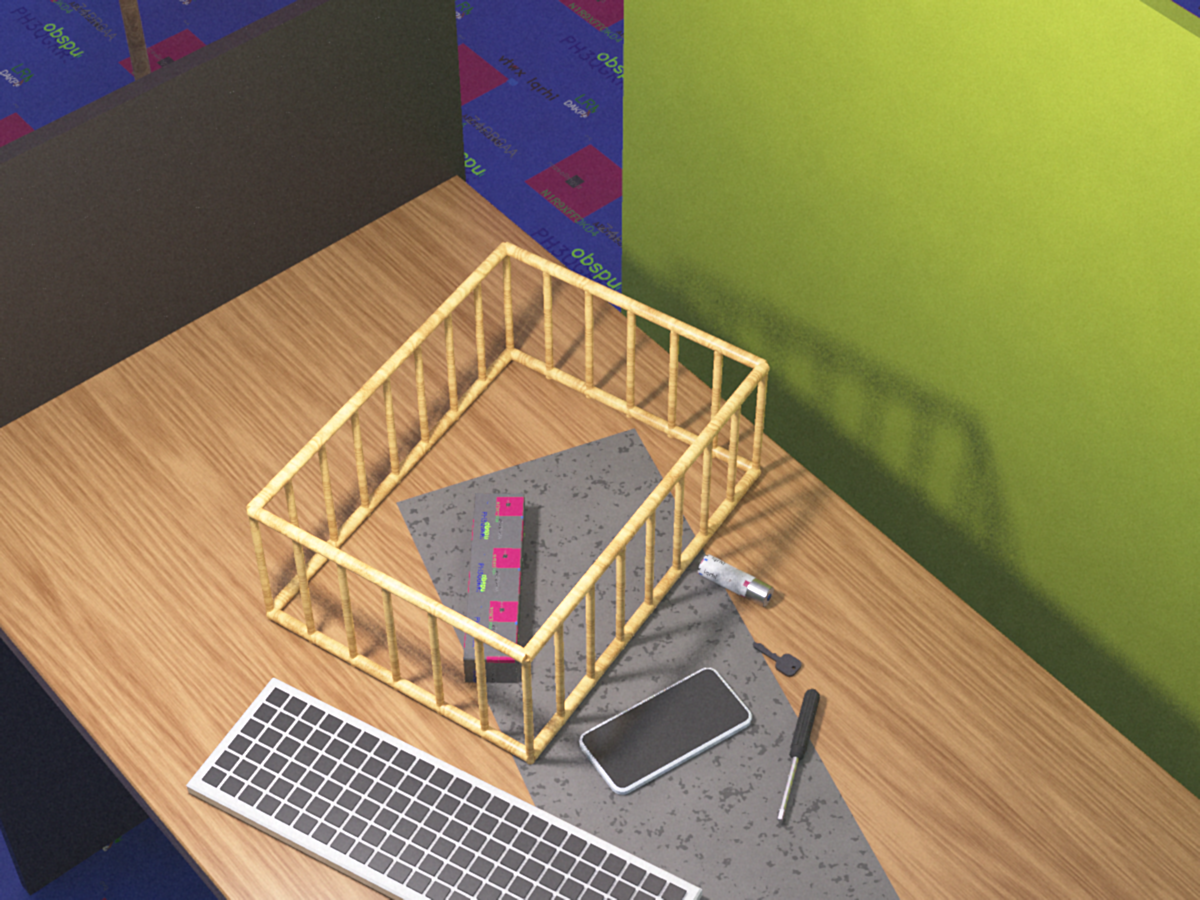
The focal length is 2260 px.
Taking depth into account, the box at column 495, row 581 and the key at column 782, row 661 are 0.9 ft apart.
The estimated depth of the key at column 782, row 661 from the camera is 6.7 ft.
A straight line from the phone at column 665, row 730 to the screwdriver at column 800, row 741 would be 0.4 ft long.
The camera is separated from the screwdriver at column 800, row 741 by 6.5 ft.
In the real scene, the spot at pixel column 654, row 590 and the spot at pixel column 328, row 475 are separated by 1.0 ft, point to point.
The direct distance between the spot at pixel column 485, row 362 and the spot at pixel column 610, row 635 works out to 1.1 ft.
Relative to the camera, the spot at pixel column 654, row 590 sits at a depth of 6.8 ft.
